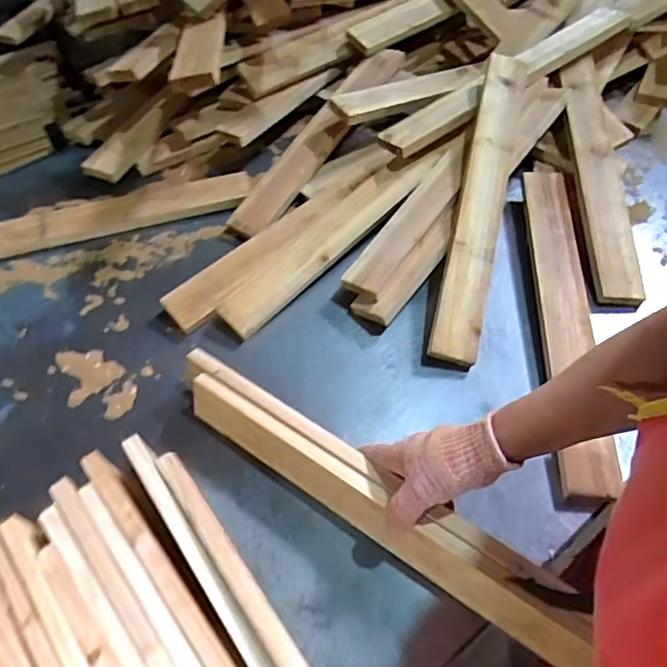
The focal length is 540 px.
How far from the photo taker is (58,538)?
0.535 m

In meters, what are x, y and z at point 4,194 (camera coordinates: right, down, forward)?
(-0.572, -0.241, 0.938)

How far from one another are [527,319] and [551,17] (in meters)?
0.640

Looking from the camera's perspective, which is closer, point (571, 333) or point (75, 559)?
point (75, 559)

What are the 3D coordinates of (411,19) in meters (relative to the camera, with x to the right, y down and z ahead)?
(0.155, -0.627, 1.079)

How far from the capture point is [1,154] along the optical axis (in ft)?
3.828

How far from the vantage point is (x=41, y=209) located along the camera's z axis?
0.914 meters

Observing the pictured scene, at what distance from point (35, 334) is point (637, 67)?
1.183m

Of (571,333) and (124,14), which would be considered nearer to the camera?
(571,333)

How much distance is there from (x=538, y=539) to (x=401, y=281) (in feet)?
1.179

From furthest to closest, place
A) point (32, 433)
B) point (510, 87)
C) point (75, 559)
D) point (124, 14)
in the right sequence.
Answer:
point (124, 14)
point (510, 87)
point (32, 433)
point (75, 559)

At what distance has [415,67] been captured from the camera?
1095 millimetres

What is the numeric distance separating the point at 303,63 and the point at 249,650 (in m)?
0.959

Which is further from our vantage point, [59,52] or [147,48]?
[59,52]

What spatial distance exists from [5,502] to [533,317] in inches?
27.40

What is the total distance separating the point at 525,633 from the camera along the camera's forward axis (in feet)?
1.634

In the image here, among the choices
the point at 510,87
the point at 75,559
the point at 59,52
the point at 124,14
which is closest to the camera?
the point at 75,559

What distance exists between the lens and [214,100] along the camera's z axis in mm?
1028

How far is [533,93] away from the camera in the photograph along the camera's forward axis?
0.884 m

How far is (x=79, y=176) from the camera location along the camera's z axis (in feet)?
3.094

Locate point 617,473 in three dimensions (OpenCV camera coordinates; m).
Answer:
(0.330, 0.164, 0.630)

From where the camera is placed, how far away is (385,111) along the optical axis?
91.8cm

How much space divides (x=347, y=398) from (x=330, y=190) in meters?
0.369
